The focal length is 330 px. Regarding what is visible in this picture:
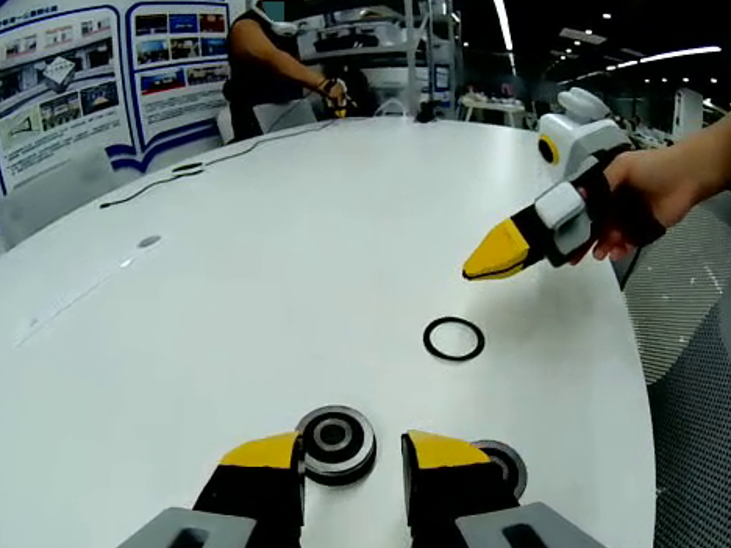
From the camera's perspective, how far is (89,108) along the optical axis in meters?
1.281

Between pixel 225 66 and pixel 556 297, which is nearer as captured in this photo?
pixel 556 297

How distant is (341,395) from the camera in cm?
19.7

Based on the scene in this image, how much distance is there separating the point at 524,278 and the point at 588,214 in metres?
0.118

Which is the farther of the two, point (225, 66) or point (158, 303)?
point (225, 66)

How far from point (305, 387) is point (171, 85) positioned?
248.7 cm

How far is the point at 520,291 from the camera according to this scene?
28.4cm

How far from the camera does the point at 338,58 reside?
7.481 ft

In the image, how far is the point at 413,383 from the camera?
0.204 meters

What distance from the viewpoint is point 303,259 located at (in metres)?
0.343

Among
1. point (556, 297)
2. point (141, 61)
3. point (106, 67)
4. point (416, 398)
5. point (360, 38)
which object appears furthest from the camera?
point (360, 38)

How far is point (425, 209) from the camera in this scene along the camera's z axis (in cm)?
44.8

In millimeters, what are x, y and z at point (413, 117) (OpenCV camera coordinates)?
(248, -790, 1537)

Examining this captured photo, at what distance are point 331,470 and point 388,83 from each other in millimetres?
2894

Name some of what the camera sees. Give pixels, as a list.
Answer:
- loose black rubber ring [453, 341]
- person [271, 47]

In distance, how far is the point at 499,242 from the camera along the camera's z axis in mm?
215

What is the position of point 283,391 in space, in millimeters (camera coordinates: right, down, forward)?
(-53, 76, 201)

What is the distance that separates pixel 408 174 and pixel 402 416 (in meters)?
0.509
